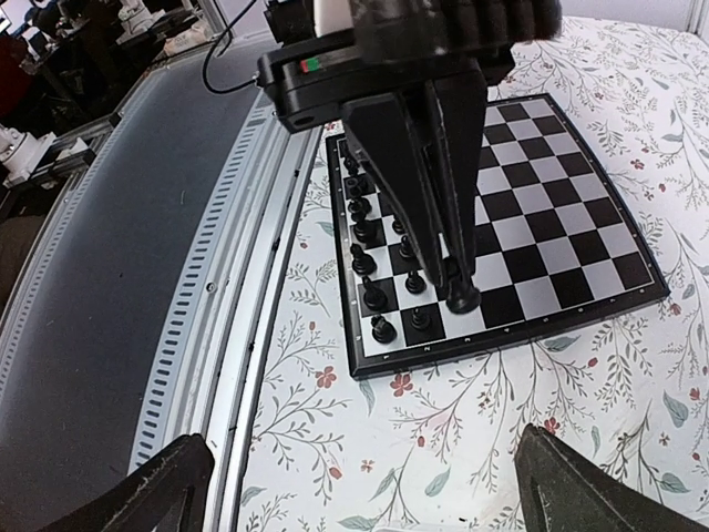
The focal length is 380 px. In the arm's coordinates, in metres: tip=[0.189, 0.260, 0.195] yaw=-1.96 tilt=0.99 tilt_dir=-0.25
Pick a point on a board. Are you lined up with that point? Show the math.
Board: at (565, 263)
Going straight down, the gripper lands at: (414, 461)
Error right in the image ~ 0.141 m
Error up in the image ~ 0.140 m
Image right, in the arm's axes = (cos(yaw), sin(yaw)) = (cos(-1.96), sin(-1.96)) = (-0.379, -0.925)
Image up, in the arm's axes = (-sin(yaw), cos(yaw)) = (0.925, -0.379)
Move = error right * image right + error up * image up = 0.141 * (-0.379, -0.925) + 0.140 * (0.925, -0.379) = (0.076, -0.183) m
Target = tip + move = (0.189, 0.260) + (0.076, -0.183) = (0.265, 0.077) m
Distance to move = sqrt(0.076**2 + (-0.183)**2) = 0.198 m
Lined up (within 0.02 m)? 0.198 >= 0.02, so no
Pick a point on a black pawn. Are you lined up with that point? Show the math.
Black pawn: at (362, 265)
Going straight down, the gripper lands at: (414, 461)
Error right in the image ~ -0.031 m
Error up in the image ~ 0.159 m
Image right, in the arm's axes = (cos(yaw), sin(yaw)) = (cos(-1.96), sin(-1.96)) = (-0.379, -0.925)
Image up, in the arm's axes = (-sin(yaw), cos(yaw)) = (0.925, -0.379)
Move = error right * image right + error up * image up = -0.031 * (-0.379, -0.925) + 0.159 * (0.925, -0.379) = (0.159, -0.032) m
Target = tip + move = (0.189, 0.260) + (0.159, -0.032) = (0.348, 0.228) m
Distance to move = sqrt(0.159**2 + (-0.032)**2) = 0.162 m
Lined up (within 0.02 m)? 0.162 >= 0.02, so no
